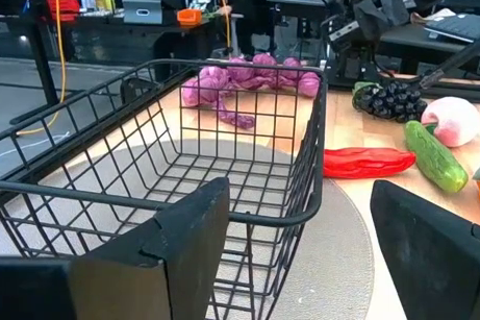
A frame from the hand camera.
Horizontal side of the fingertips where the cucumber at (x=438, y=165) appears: right
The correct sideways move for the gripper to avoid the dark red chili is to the left.
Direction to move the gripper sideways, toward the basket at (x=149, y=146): left.
